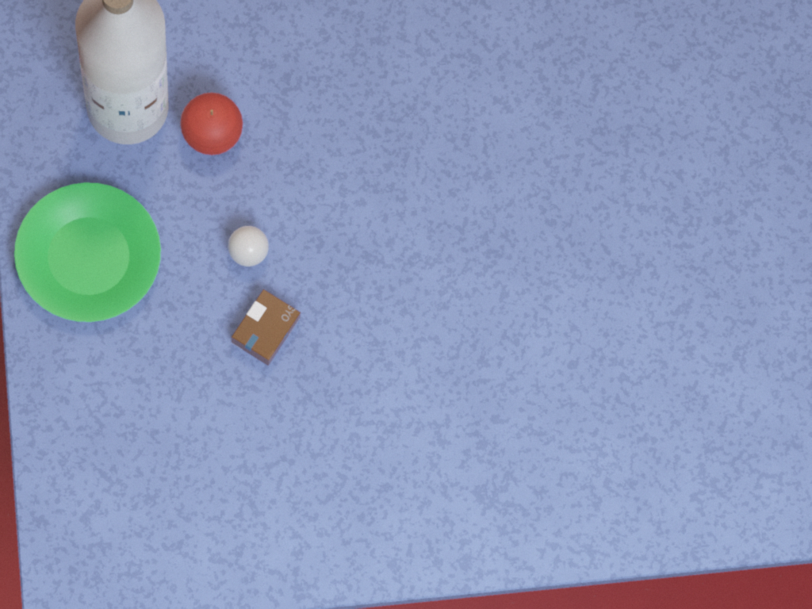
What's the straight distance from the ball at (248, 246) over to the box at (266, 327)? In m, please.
0.09 metres
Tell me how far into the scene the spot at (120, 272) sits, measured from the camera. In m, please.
2.50 metres
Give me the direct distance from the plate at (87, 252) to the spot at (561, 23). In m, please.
0.58 metres
